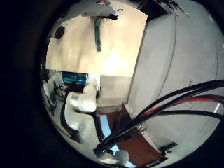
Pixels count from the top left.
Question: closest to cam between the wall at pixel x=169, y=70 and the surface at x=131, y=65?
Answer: The surface at x=131, y=65.

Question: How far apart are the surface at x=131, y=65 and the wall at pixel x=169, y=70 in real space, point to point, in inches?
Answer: ~19.8 in.

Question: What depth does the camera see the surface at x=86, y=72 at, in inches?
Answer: ~13.0 in.

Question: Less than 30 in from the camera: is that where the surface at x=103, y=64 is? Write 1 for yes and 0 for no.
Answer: 1

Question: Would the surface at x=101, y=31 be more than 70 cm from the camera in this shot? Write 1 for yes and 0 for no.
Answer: 0

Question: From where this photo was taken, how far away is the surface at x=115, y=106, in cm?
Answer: ~141.3 cm.

